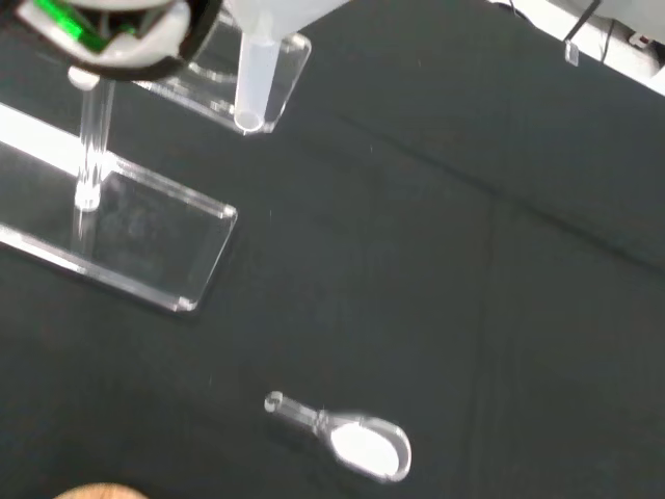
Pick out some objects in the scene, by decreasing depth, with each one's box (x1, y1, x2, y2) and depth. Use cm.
clear acrylic stand: [137, 9, 312, 135], 55.5 cm
clear acrylic stand: [0, 80, 237, 311], 44.9 cm
clear plastic scoop: [264, 392, 411, 482], 43.1 cm

